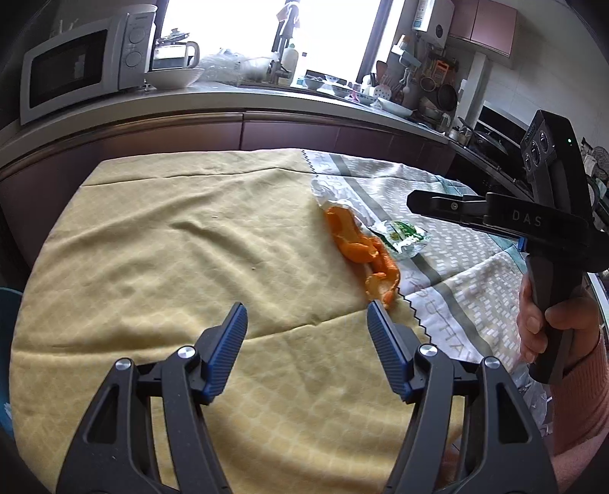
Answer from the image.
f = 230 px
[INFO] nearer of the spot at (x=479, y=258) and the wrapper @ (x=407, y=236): the wrapper @ (x=407, y=236)
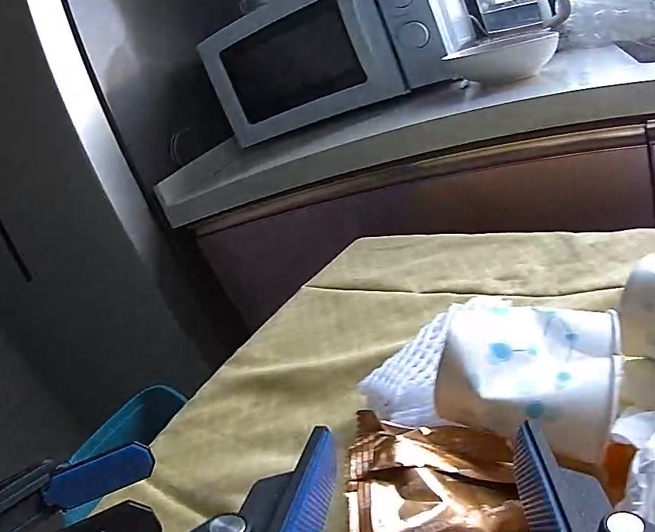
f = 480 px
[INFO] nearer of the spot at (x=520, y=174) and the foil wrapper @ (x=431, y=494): the foil wrapper @ (x=431, y=494)
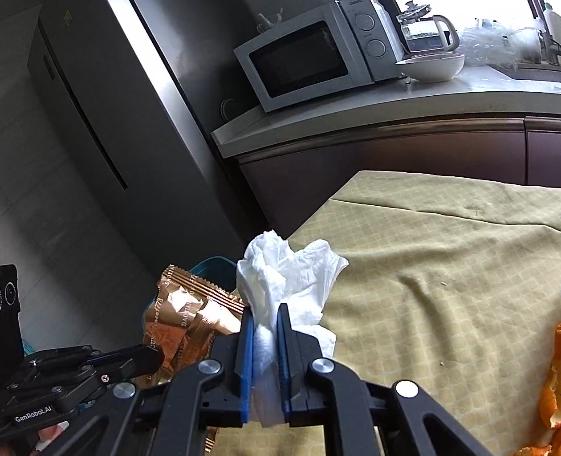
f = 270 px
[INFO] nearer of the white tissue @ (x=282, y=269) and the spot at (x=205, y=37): the white tissue @ (x=282, y=269)
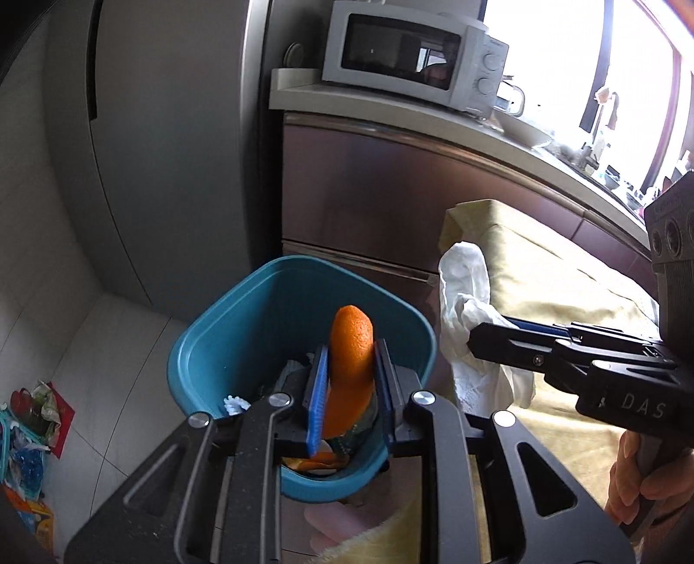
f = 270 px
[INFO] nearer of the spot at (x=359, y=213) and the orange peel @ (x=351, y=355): the orange peel @ (x=351, y=355)
